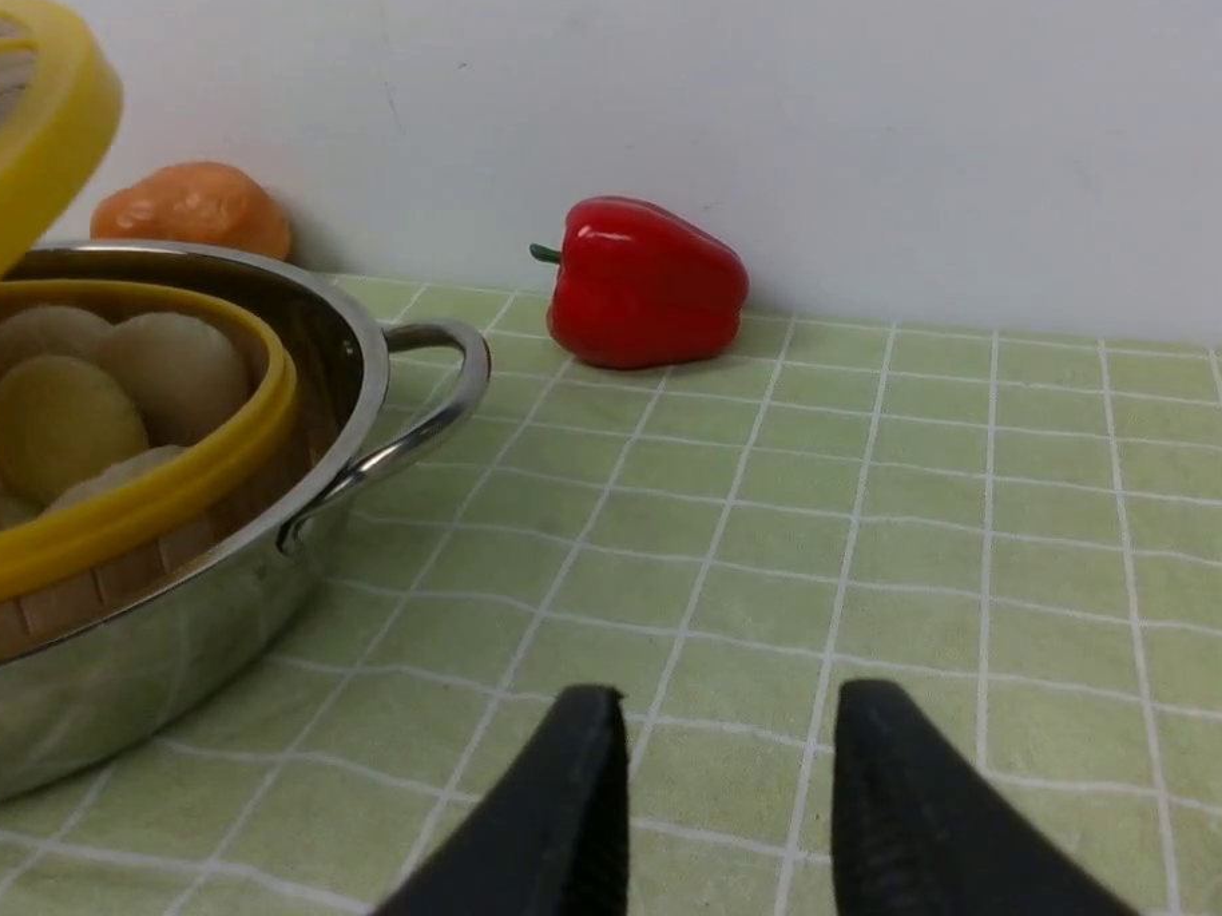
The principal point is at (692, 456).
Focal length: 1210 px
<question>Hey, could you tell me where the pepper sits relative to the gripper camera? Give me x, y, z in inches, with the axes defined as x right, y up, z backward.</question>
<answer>(-0.7, 3.0, -20.8)</answer>
